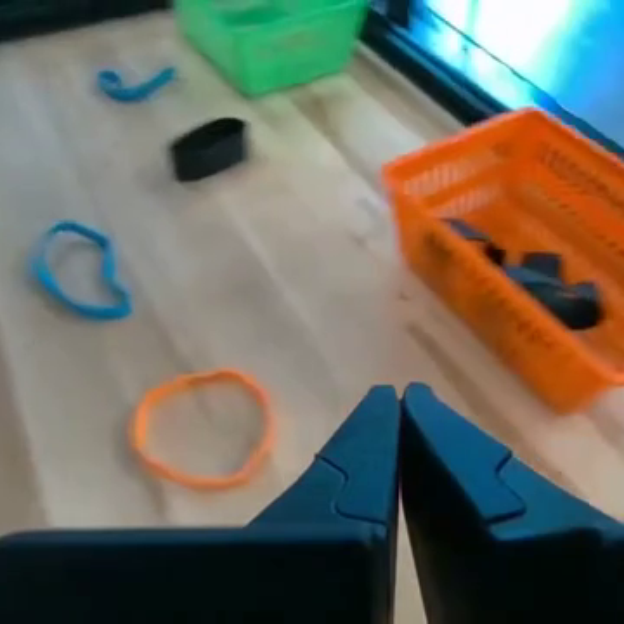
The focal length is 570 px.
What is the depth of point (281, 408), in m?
0.257
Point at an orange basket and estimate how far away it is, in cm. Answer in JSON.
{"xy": [519, 175], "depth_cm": 33.5}
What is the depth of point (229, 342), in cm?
27.9
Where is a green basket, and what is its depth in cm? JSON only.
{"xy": [276, 44], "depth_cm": 38.9}
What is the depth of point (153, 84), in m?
0.415
